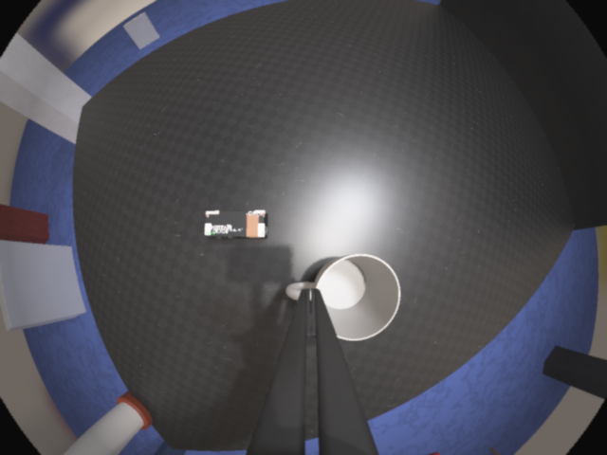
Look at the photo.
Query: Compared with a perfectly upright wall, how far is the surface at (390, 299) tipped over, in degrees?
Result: 2 deg.
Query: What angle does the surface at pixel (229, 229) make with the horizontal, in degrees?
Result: 0 deg.
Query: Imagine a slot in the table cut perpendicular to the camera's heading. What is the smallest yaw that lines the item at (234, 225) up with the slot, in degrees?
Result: 0 deg.
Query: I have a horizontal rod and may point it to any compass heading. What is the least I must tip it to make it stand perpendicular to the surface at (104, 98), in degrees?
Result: 90 deg.
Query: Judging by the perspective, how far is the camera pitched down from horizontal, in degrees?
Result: 84 deg.
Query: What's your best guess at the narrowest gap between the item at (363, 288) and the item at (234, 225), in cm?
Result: 6 cm.
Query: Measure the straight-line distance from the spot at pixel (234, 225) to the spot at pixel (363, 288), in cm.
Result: 18 cm.
